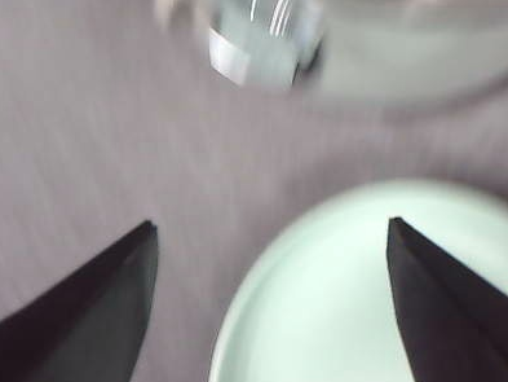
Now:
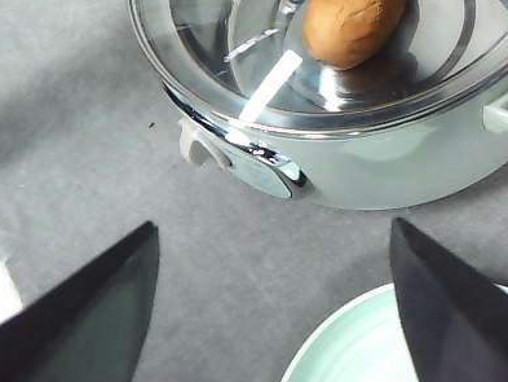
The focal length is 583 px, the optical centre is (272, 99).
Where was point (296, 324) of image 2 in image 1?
[244, 223]
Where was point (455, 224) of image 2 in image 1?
[428, 132]
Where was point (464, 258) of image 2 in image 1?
[434, 169]
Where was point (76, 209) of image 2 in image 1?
out of view
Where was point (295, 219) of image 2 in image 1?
[251, 105]
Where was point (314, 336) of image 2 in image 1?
[279, 241]
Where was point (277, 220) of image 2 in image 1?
[229, 104]
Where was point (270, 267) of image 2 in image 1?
[217, 157]
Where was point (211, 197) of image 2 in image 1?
[145, 65]
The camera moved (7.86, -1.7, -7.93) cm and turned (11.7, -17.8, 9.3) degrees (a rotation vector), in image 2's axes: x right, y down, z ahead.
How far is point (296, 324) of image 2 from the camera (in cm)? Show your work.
Match in image 1: (244, 223)
Lens distortion: small
With the camera's turn undone = (244, 223) rotated by (-11.7, 17.8, -9.3) degrees = (467, 351)
Parallax in x = 467 − 296 = 171 px
Pixels from centre = 467 − 272 = 195 px
Depth = (focal length × move right − pixels from centre × move ahead) ÷ parallax = (583 × 7.86 − 195 × (-7.93)) ÷ 171 = (4582.38 − (-1546.35)) ÷ 171 = 6128.73 ÷ 171 = 35.8 cm
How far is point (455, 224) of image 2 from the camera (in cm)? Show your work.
Match in image 1: (428, 132)
Lens distortion: small
With the camera's turn undone = (428, 132) rotated by (-11.7, 17.8, -9.3) degrees = (671, 222)
Parallax in x = 671 − 455 = 216 px
Pixels from centre = 671 − 272 = 399 px
Depth = (focal length × move right − pixels from centre × move ahead) ÷ parallax = (583 × 7.86 − 399 × (-7.93)) ÷ 216 = (4582.38 − (-3164.07)) ÷ 216 = 7746.45 ÷ 216 = 35.9 cm
